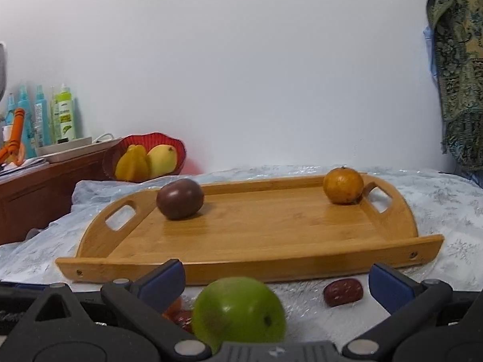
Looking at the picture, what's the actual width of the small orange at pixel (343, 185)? Best guess: 6 centimeters.
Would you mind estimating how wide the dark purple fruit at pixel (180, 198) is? The dark purple fruit at pixel (180, 198): about 6 centimeters.
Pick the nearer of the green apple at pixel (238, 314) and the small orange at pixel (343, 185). The green apple is nearer.
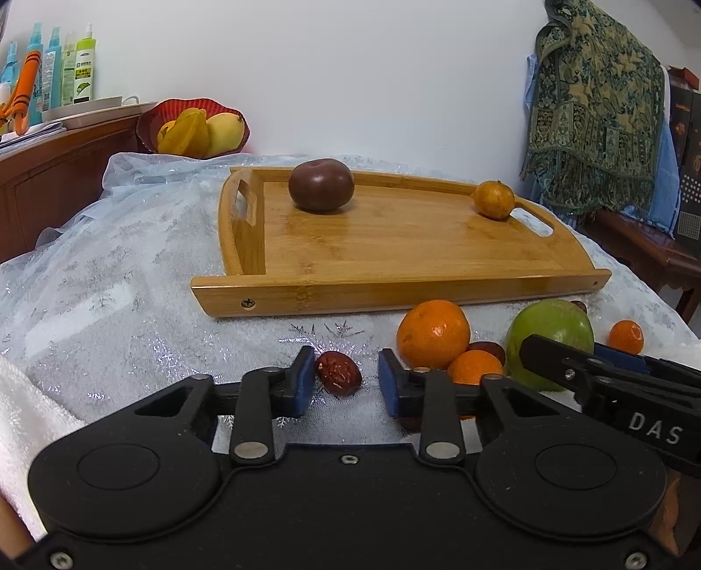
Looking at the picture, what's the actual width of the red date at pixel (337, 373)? Best guess: 2 centimeters.
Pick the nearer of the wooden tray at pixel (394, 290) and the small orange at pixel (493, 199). The wooden tray is nearer.
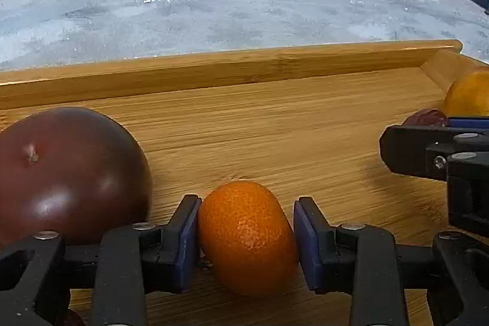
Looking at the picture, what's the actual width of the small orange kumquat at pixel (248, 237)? Best guess: 3 centimeters.
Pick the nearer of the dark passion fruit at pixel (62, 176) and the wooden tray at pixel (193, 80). The dark passion fruit is nearer.
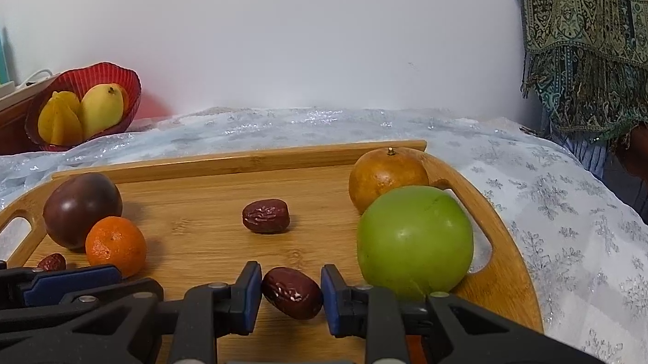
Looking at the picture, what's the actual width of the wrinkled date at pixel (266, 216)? Best guess: 3 centimeters.
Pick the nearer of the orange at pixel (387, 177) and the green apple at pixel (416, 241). The green apple is nearer.
